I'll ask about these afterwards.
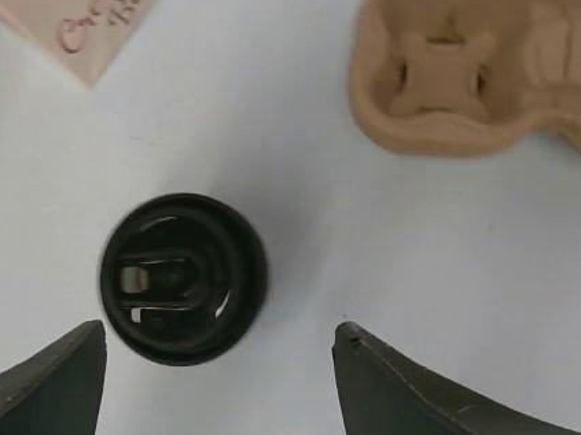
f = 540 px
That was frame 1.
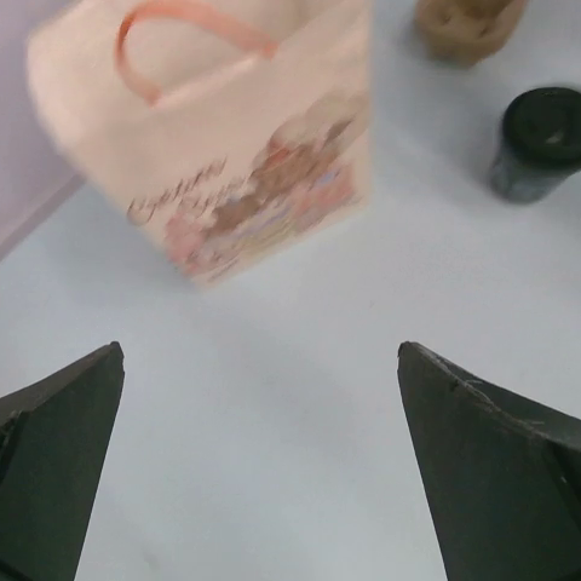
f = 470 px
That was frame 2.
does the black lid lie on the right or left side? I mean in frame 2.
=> Right
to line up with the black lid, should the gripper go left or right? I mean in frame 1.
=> Left
